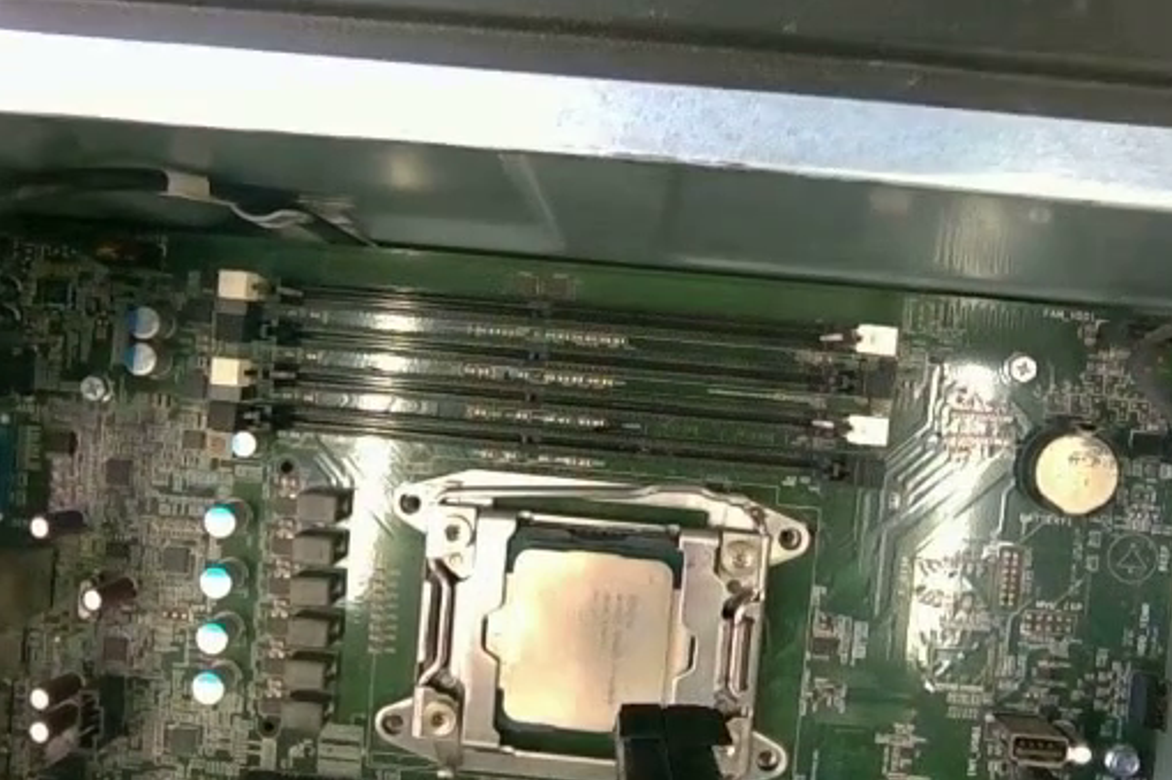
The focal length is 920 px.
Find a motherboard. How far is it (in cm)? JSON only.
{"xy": [378, 511], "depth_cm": 23.0}
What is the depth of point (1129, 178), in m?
0.076
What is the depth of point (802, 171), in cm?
7.6
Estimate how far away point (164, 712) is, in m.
0.234
